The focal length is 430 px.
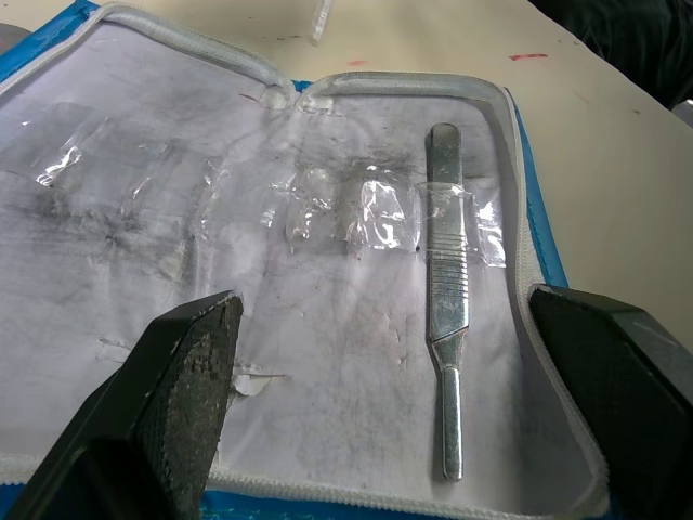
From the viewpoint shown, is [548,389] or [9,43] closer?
[548,389]

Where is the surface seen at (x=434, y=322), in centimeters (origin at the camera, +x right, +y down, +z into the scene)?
(2.0, 1.5, 10.0)

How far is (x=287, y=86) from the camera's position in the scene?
0.571 ft

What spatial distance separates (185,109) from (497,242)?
0.113 meters

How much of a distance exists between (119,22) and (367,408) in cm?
17.3

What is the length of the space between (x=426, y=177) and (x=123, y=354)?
0.098m

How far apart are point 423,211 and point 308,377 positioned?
0.060 metres

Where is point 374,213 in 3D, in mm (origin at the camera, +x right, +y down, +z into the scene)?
(8, -13, 124)

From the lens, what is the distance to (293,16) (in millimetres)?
243

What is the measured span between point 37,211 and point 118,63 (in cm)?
8.0

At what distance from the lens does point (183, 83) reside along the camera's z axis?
0.519 ft

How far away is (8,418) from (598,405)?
0.107 m

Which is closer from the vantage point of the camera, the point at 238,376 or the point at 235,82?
the point at 238,376

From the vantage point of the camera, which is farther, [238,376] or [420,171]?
[420,171]

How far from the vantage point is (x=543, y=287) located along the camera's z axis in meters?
0.102

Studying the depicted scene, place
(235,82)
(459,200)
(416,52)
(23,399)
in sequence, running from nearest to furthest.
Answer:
1. (23,399)
2. (459,200)
3. (235,82)
4. (416,52)

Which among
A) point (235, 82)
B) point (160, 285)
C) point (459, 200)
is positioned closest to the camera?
point (160, 285)

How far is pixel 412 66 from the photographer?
7.94 inches

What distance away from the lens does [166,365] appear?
0.205 feet

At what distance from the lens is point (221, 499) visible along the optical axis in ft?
0.244

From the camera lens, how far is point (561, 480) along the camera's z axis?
7.6cm

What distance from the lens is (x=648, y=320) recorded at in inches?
2.78

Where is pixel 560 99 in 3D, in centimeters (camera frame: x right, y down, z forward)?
(9.2, -7.0, 18.3)
